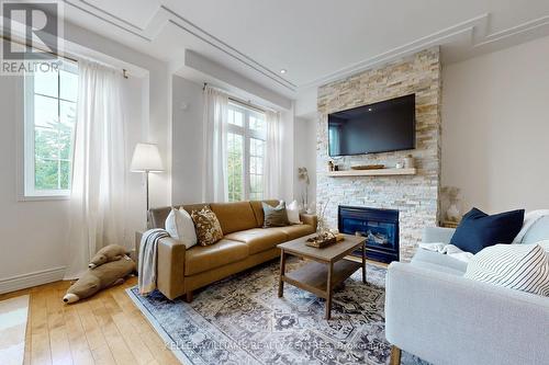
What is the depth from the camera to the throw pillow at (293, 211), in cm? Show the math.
Edges: (293, 200), (297, 224)
Actual size across the line of sight: about 39.6 cm
Apparent size = sqrt((297 - 293)^2 + (224 - 200)^2) = 24 px
Focal length: about 220 px
Distance from the camera = focal length * actual size / apparent size = 220 * 39.6 / 24 = 363.0 cm
